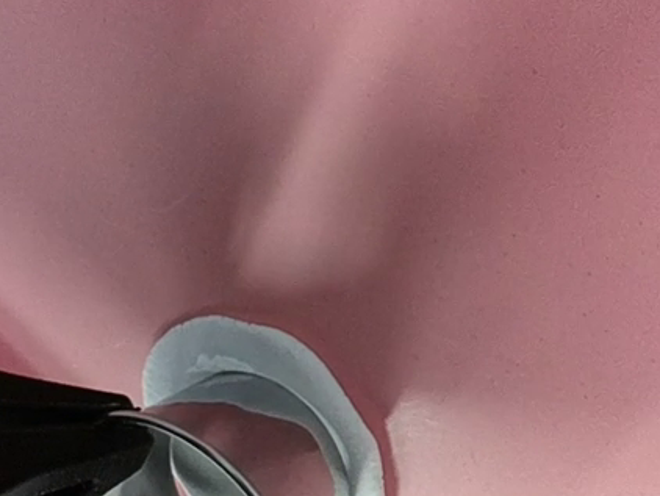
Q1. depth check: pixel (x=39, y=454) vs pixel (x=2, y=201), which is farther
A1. pixel (x=2, y=201)

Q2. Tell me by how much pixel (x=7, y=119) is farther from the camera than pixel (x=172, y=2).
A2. 25 mm

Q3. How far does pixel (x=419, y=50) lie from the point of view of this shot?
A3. 98 mm

